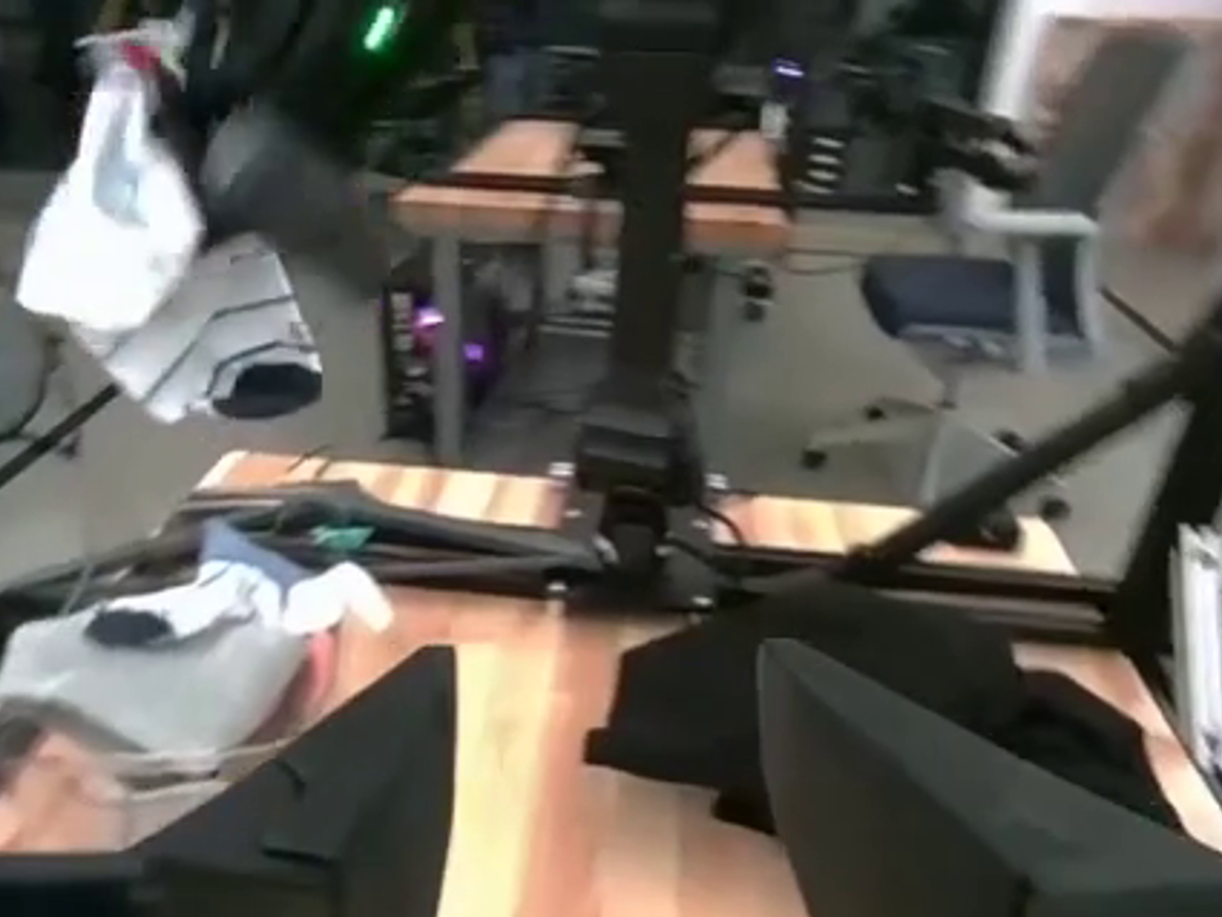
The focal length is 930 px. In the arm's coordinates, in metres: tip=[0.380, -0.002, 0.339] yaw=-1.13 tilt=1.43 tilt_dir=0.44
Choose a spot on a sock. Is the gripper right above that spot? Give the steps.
Sock: at (133, 242)
Where the gripper would land: below the picture
Error right in the picture ≈ -0.138 m
Error up in the picture ≈ 0.211 m
Picture right, in the arm's axes = (cos(yaw), sin(yaw)) = (cos(-1.13), sin(-1.13)) = (0.427, -0.904)
Picture up, in the arm's axes = (-sin(yaw), cos(yaw)) = (0.904, 0.427)
Move = error right · picture right + error up · picture up = -0.138 · (0.427, -0.904) + 0.211 · (0.904, 0.427) = (0.132, 0.215) m
Target = tip + move = (0.380, -0.002) + (0.132, 0.215) = (0.512, 0.213) m
Length of the move = √(0.132² + 0.215²) = 0.252 m
Lined up (within 0.02 m)? 0.252 ≥ 0.02, so no
